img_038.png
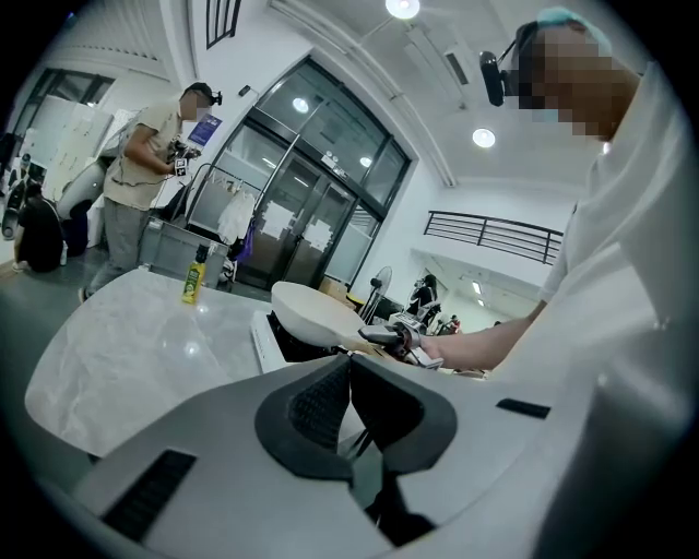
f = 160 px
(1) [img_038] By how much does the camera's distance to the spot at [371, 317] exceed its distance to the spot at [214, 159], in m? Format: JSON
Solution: {"estimate_m": 1.80}
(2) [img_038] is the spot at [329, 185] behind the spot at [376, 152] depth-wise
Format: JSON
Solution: {"estimate": false}
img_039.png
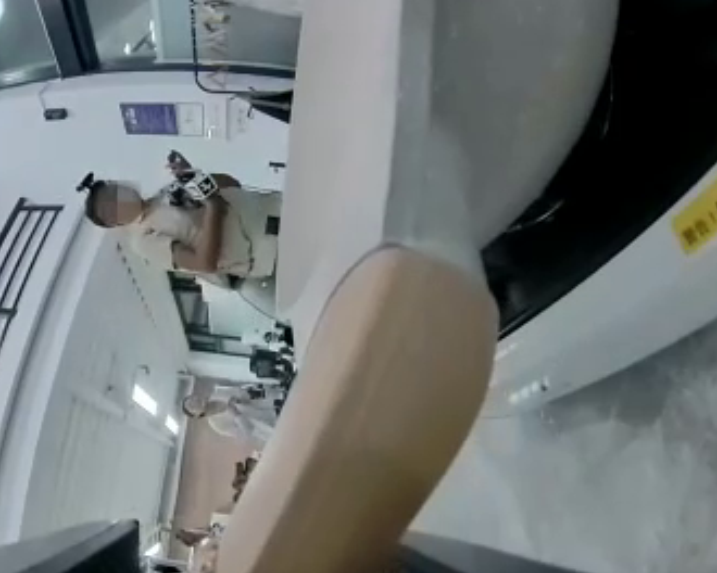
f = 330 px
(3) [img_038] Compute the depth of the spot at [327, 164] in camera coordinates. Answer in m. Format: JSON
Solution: {"estimate_m": 2.65}
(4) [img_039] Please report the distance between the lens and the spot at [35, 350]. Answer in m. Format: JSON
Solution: {"estimate_m": 1.65}
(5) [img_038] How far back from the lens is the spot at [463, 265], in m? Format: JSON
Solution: {"estimate_m": 3.56}
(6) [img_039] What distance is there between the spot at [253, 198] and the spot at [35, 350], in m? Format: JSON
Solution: {"estimate_m": 2.15}
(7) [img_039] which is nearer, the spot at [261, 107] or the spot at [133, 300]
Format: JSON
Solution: {"estimate": "spot at [261, 107]"}
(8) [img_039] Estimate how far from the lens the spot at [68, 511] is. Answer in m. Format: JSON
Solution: {"estimate_m": 1.90}
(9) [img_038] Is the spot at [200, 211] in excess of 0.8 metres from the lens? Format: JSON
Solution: {"estimate": true}
